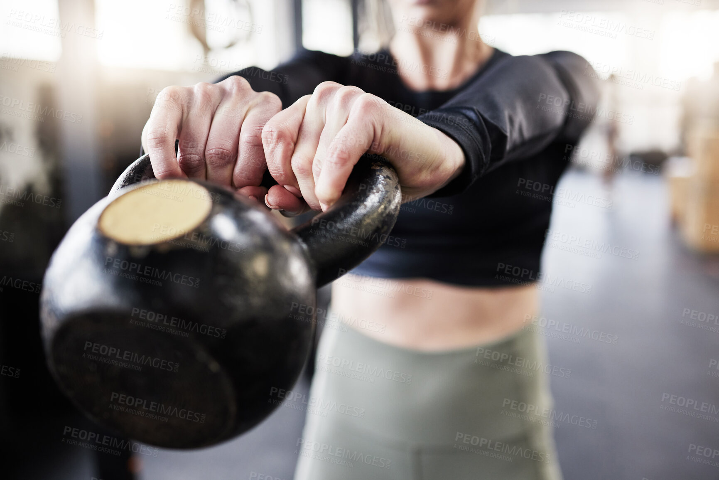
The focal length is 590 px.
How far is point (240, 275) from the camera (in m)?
0.330
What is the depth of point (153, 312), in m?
0.320
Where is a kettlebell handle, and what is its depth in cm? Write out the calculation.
Position in the image: (339, 221)
Opposite edges: (112, 186), (392, 223)
Span in pixels = √((392 − 112)² + (223 − 186)²) = 282 px
Actual span ≈ 18.9 cm
Depth = focal length × actual span / span in pixels = 590 × 18.9 / 282 = 39.5 cm
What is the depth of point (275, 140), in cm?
45.2
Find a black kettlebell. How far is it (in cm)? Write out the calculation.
Position in the image: (195, 301)
Opposite edges: (55, 373), (400, 198)
Span in pixels = √((400 − 55)² + (373 − 198)²) = 387 px
Actual span ≈ 22.1 cm
Depth = focal length × actual span / span in pixels = 590 × 22.1 / 387 = 33.7 cm
